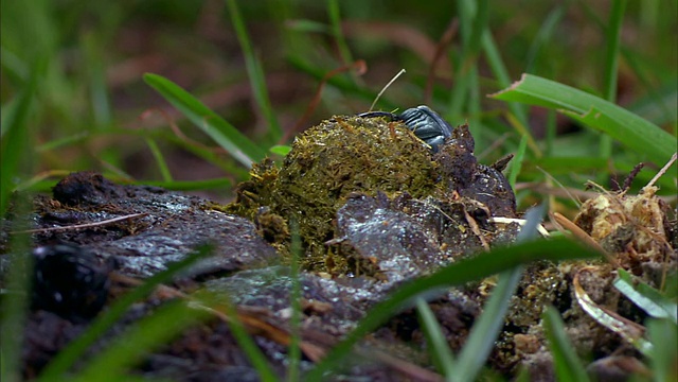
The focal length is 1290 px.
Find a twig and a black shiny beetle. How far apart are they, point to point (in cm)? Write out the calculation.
Twig: pixel (83, 225), depth ≈ 22.1 cm
Black shiny beetle: pixel (420, 124), depth ≈ 24.1 cm
Gap across the image ≈ 6.2 cm
Depth gap = 24.1 − 22.1 = 2.0 cm
Distance = √(gap across the image² + depth gap²) = √(6.2² + 2.0²) = 6.5 cm
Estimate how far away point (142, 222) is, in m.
0.228
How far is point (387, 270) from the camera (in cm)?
20.5
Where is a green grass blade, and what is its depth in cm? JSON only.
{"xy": [593, 115], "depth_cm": 29.6}
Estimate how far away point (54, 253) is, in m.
0.189
